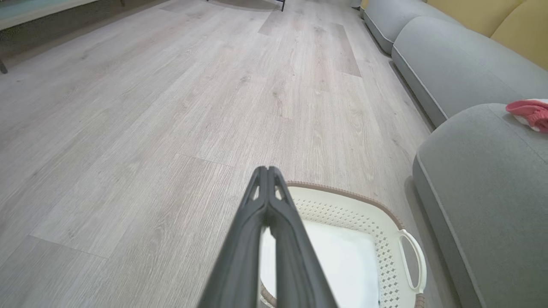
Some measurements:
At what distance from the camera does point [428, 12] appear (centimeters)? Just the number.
149.6
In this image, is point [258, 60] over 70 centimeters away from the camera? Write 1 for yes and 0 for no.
1
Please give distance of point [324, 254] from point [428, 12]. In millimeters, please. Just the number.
1932
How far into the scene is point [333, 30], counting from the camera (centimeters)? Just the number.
193.1
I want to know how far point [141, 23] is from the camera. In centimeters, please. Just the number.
126.3
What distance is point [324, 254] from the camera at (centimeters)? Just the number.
45.0
